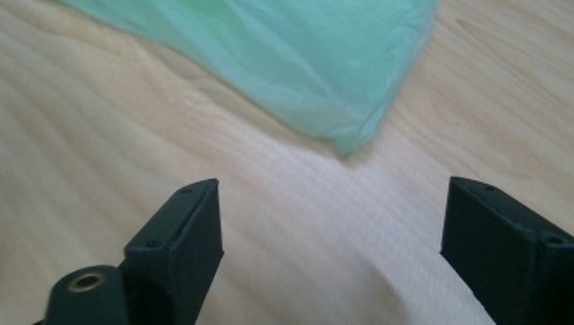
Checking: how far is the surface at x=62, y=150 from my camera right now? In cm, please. Roughly 15.2 cm.
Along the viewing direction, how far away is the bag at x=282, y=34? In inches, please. Approximately 7.5 in.
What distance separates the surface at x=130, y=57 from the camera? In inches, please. 7.1 in from the camera.
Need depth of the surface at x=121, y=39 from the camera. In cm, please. The depth is 18.7 cm.
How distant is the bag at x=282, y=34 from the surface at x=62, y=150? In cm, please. ~11.7 cm
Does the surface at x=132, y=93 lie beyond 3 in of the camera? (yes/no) Yes
